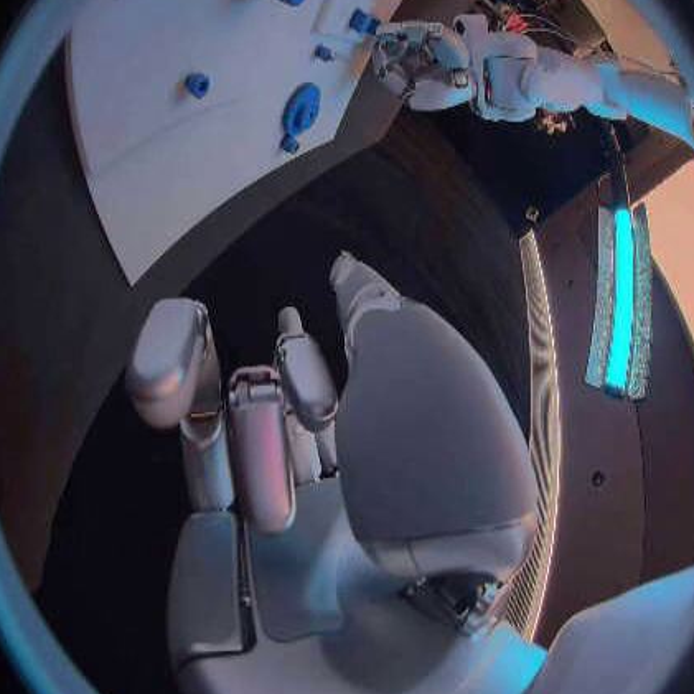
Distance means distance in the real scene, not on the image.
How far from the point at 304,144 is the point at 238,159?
14.7cm

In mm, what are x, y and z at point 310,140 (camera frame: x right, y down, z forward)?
(-63, -273, 304)

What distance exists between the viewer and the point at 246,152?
200 millimetres

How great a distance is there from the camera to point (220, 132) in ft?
0.489

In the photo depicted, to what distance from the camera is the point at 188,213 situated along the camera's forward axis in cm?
18.0

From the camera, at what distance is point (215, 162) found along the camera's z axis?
0.557 feet

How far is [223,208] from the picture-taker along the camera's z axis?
0.242 metres

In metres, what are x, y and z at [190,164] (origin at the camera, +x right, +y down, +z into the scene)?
(-0.141, -0.130, 0.143)

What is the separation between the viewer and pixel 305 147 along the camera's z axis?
1.011ft

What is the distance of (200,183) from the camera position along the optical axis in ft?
0.560

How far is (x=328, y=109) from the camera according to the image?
274 mm

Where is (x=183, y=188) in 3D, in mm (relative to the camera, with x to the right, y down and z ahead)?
(-154, -118, 155)

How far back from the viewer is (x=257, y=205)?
1.035ft
